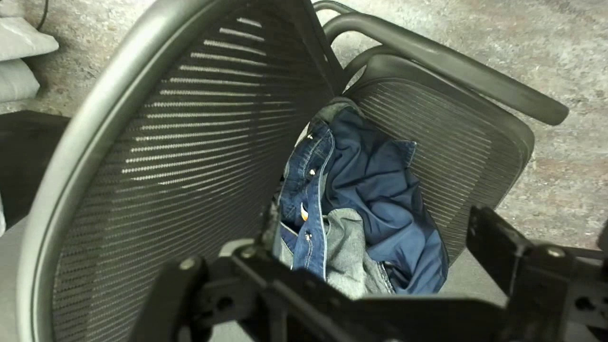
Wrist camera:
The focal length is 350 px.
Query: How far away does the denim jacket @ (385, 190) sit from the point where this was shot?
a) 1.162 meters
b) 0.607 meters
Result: b
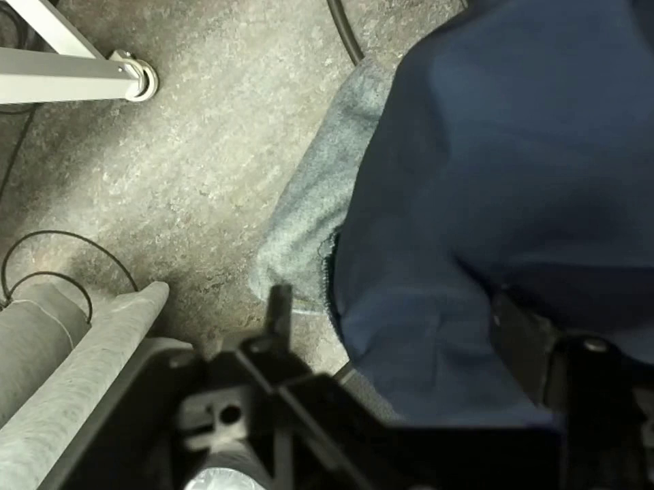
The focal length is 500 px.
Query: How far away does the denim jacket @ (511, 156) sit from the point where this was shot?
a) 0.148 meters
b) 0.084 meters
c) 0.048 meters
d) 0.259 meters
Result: a
